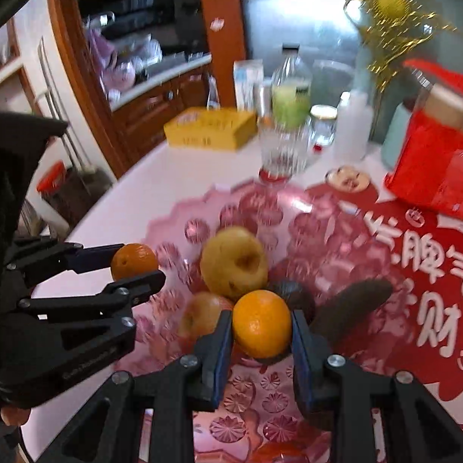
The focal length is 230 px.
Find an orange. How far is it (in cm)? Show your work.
Pixel: (261, 316)
Opposite edges: (232, 326), (291, 322)
Size in pixels = √((291 − 232)² + (326 − 322)²) = 59 px
True size ≈ 2.9 cm
Distance = focal length × true size ÷ size in pixels = 230 × 2.9 ÷ 59 = 11.3 cm
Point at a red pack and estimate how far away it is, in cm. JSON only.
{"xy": [446, 170], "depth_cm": 23.4}
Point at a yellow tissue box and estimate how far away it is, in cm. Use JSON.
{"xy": [196, 128], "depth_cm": 39.5}
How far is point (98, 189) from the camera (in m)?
1.104
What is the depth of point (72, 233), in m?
0.338
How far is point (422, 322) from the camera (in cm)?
21.8
